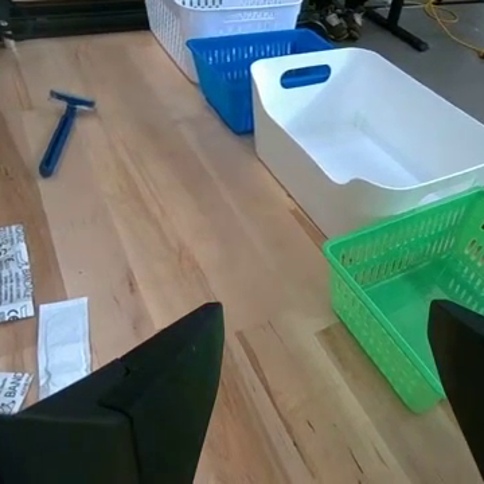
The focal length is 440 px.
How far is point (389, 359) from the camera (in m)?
0.251
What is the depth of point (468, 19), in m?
3.525
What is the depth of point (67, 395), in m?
0.061
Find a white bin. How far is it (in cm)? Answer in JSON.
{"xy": [371, 148], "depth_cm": 44.8}
